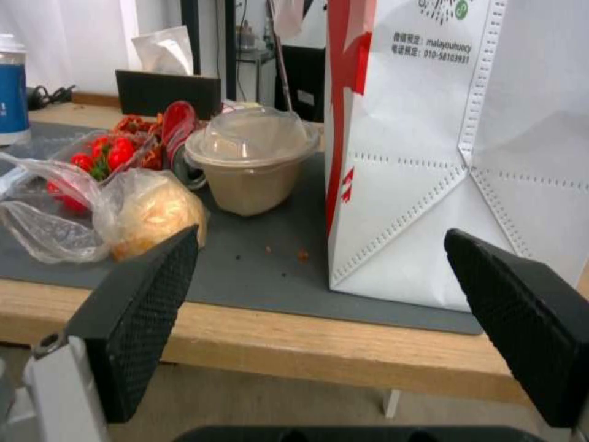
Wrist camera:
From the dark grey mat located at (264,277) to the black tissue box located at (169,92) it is 57.7 cm.
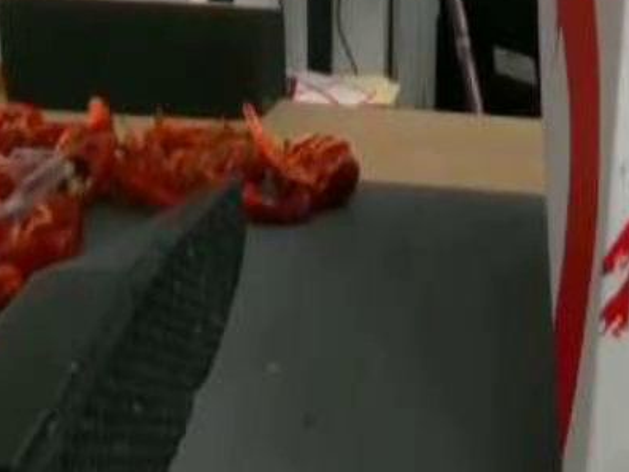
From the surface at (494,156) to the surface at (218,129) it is 24.7 cm.
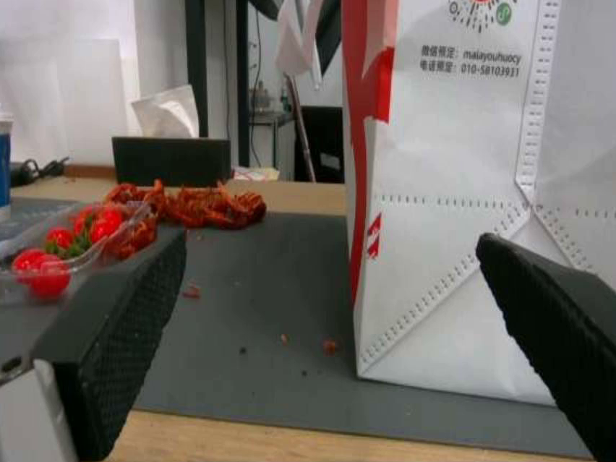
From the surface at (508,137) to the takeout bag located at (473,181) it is 2.6 cm.
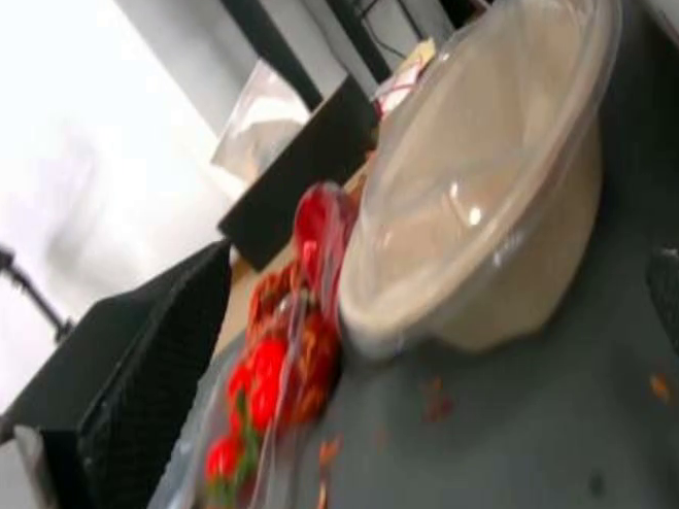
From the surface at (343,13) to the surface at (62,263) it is 78.6 cm.
